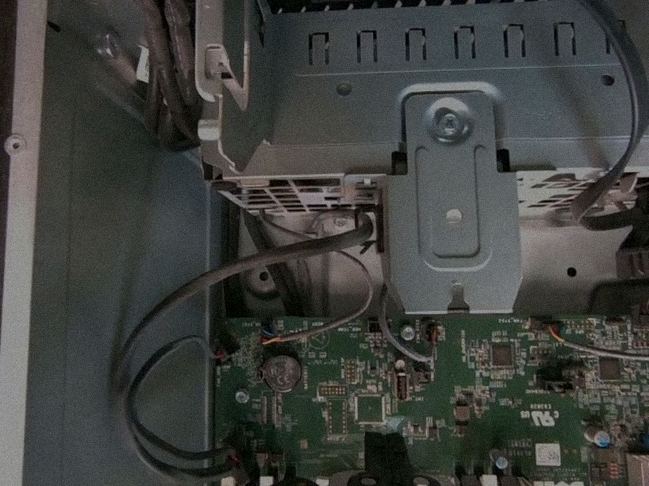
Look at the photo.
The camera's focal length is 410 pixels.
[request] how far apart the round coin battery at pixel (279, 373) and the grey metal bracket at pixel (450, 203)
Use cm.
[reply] roughly 13.5 centimeters
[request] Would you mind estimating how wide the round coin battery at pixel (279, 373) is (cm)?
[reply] roughly 2.2 centimeters
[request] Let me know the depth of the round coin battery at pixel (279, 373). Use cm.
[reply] roughly 22.4 centimeters
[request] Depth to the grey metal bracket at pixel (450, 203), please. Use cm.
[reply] roughly 15.0 centimeters
